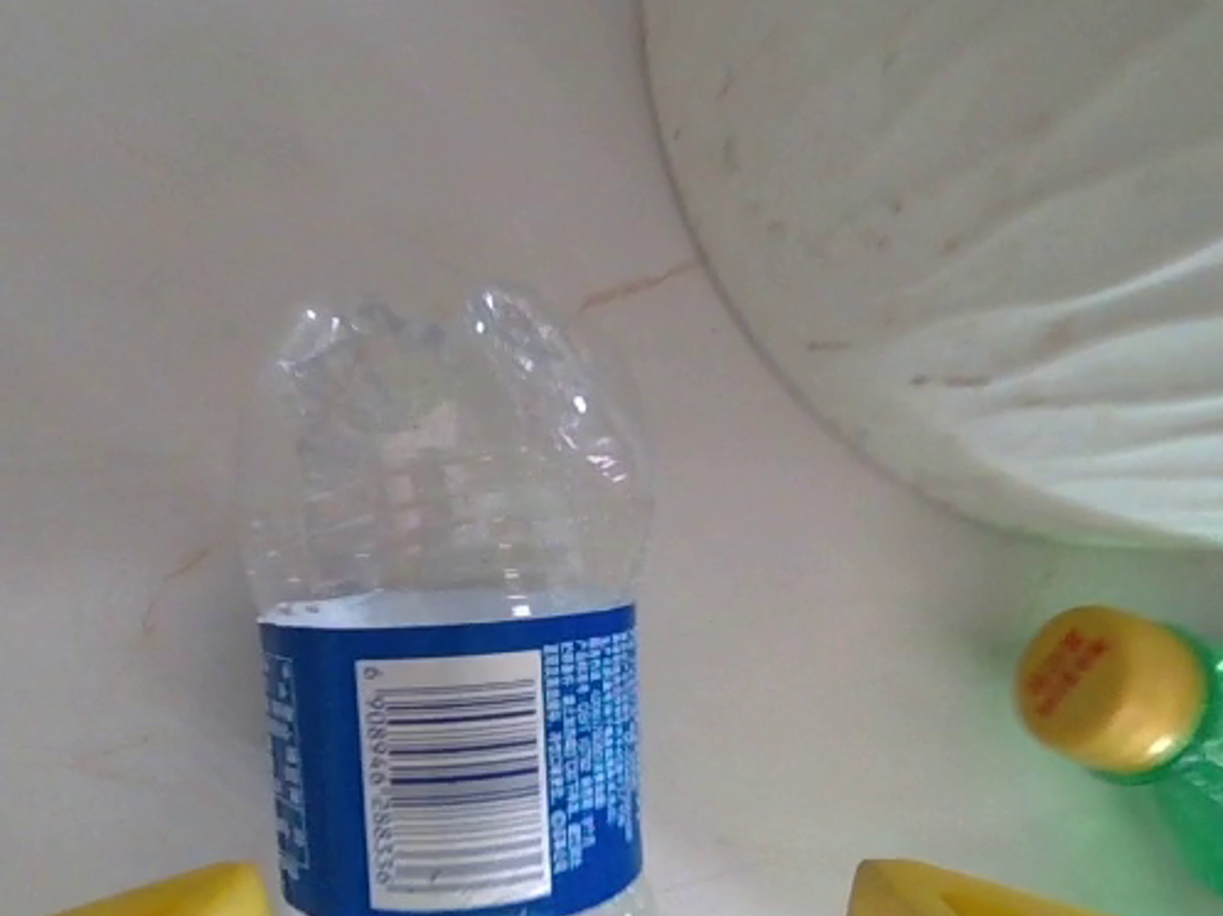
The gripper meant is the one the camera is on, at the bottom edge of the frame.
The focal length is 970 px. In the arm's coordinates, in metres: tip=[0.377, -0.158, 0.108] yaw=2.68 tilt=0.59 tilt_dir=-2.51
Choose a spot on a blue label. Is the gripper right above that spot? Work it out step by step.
Blue label: at (456, 762)
Where the gripper would land: (480, 835)
Error right in the picture ≈ -0.004 m
Error up in the picture ≈ 0.010 m
Picture right, in the arm's axes = (cos(yaw), sin(yaw)) = (cos(2.68), sin(2.68)) = (-0.895, 0.445)
Picture up, in the arm's axes = (-sin(yaw), cos(yaw)) = (-0.445, -0.895)
Move = error right × picture right + error up × picture up = -0.004 × (-0.895, 0.445) + 0.010 × (-0.445, -0.895) = (-0.001, -0.011) m
Target = tip + move = (0.377, -0.158) + (-0.001, -0.011) = (0.376, -0.169) m
Length of the move = √((-0.001)² + (-0.011)²) = 0.011 m
Lined up (within 0.02 m)? 0.011 < 0.02, so yes
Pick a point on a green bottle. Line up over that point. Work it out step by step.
Green bottle: at (1216, 727)
Where the gripper would land: (480, 835)
Error right in the picture ≈ 0.141 m
Error up in the picture ≈ 0.006 m
Picture right, in the arm's axes = (cos(yaw), sin(yaw)) = (cos(2.68), sin(2.68)) = (-0.895, 0.445)
Picture up, in the arm's axes = (-sin(yaw), cos(yaw)) = (-0.445, -0.895)
Move = error right × picture right + error up × picture up = 0.141 × (-0.895, 0.445) + 0.006 × (-0.445, -0.895) = (-0.129, 0.057) m
Target = tip + move = (0.377, -0.158) + (-0.129, 0.057) = (0.248, -0.101) m
Length of the move = √((-0.129)² + 0.057²) = 0.141 m
Lined up before the move (within 0.02 m)? 0.141 ≥ 0.02, so no
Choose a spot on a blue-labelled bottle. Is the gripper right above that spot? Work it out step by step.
Blue-labelled bottle: at (446, 486)
Where the gripper would land: (480, 835)
Error right in the picture ≈ -0.004 m
Error up in the picture ≈ 0.046 m
Picture right, in the arm's axes = (cos(yaw), sin(yaw)) = (cos(2.68), sin(2.68)) = (-0.895, 0.445)
Picture up, in the arm's axes = (-sin(yaw), cos(yaw)) = (-0.445, -0.895)
Move = error right × picture right + error up × picture up = -0.004 × (-0.895, 0.445) + 0.046 × (-0.445, -0.895) = (-0.017, -0.043) m
Target = tip + move = (0.377, -0.158) + (-0.017, -0.043) = (0.360, -0.201) m
Length of the move = √((-0.017)² + (-0.043)²) = 0.046 m
Lined up (within 0.02 m)? 0.046 ≥ 0.02, so no
